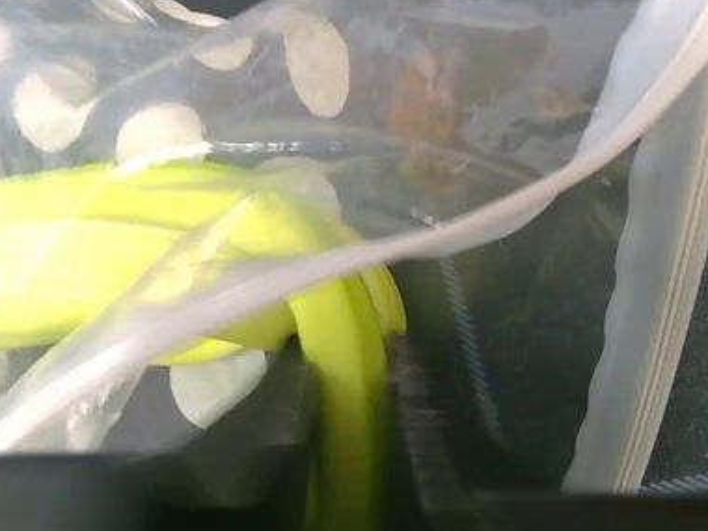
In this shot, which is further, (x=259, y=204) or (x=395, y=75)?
(x=395, y=75)

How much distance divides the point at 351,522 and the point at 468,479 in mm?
35

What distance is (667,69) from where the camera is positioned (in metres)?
0.132

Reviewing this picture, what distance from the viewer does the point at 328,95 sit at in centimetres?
16.4

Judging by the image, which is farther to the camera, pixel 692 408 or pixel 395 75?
pixel 395 75

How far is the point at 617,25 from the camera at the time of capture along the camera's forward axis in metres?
0.140

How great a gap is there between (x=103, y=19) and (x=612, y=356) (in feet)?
0.517

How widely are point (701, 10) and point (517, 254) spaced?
0.056m

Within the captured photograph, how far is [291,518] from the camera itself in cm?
8.5

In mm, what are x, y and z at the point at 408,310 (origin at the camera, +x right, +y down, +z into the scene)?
(12, 10, 157)

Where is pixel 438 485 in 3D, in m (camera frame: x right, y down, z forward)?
(0.009, 0.023, 0.075)

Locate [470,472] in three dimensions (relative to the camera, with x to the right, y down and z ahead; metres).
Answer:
(0.013, 0.023, 0.080)

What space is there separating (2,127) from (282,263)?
110mm

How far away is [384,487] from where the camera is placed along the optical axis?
0.359ft

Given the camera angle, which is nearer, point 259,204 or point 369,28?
point 259,204

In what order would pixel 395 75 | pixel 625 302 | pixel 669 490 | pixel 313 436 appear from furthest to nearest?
pixel 395 75
pixel 625 302
pixel 313 436
pixel 669 490

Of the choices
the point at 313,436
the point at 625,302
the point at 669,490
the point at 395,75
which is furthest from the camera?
the point at 395,75

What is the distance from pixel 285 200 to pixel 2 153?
100 millimetres

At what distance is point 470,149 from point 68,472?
124 mm

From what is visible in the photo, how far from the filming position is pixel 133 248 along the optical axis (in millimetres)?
136

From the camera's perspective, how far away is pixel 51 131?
0.606 feet

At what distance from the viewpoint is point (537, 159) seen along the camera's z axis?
0.467 ft

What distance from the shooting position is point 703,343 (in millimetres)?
129
